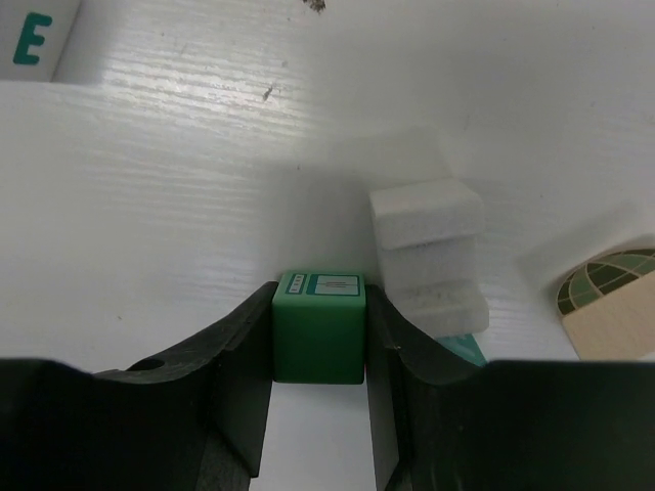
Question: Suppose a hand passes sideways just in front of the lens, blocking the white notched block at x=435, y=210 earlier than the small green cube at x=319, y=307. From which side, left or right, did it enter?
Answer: Right

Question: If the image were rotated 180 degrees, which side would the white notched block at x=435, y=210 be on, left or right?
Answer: Left

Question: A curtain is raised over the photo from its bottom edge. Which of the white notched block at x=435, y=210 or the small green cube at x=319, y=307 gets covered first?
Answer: The small green cube

